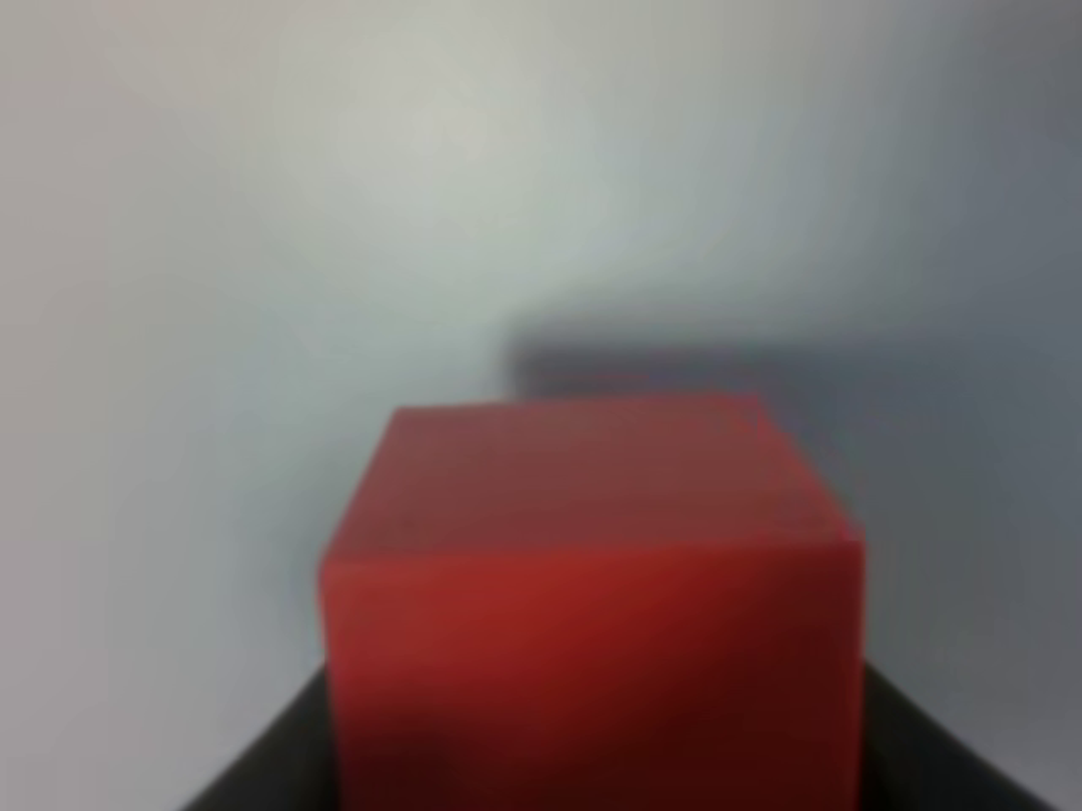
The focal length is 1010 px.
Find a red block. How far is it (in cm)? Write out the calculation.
Location: (592, 592)
Edges: (322, 602), (863, 602)
Apparent size = 863 - 322 = 541 px
Physical size: about 4.7 cm
Distance = focal length * physical size / apparent size = 1010 * 4.7 / 541 = 8.8 cm
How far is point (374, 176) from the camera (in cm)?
14.0
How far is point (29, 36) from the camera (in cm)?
14.0
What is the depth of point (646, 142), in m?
0.136
